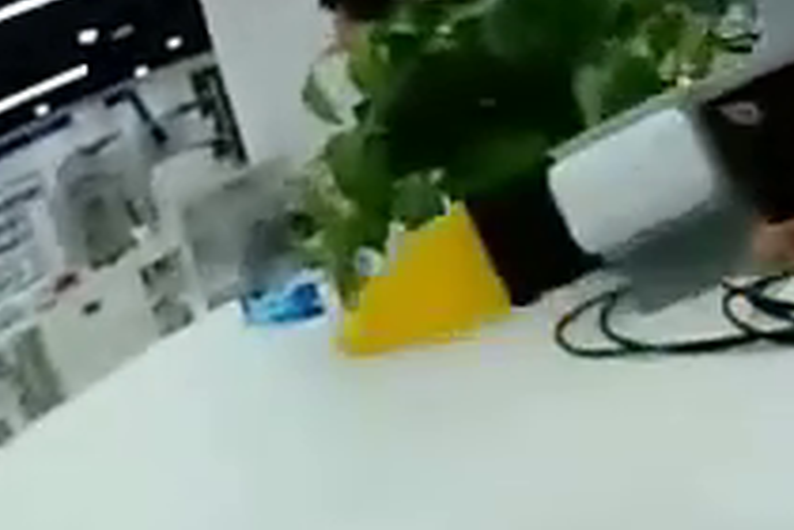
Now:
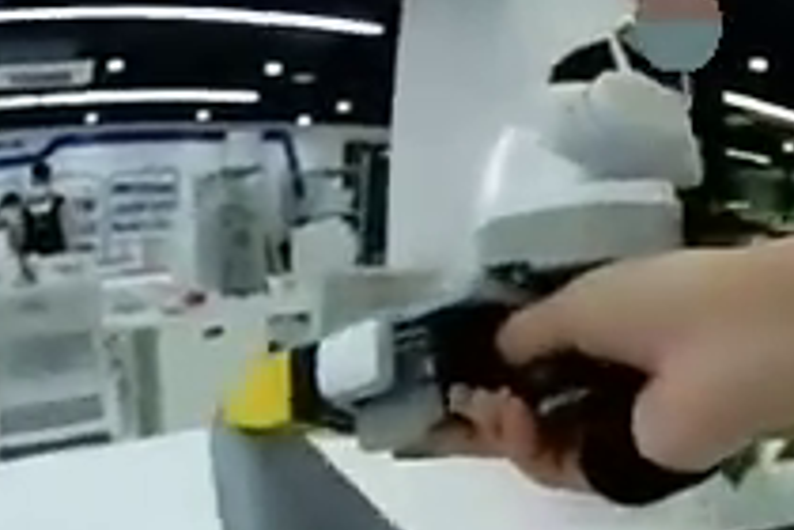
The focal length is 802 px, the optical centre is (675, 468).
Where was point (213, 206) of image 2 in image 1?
[66, 188]
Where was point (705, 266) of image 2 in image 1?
moved
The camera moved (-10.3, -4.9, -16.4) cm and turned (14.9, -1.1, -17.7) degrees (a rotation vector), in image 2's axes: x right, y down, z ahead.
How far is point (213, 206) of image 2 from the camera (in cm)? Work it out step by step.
In image 1: (66, 188)
Lens distortion: too large to triangulate
Depth by eye ≈ 297.9 cm
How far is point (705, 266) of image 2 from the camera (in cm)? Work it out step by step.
In image 1: it moved, so can't triangulate
Depth by eye ≈ 20.9 cm
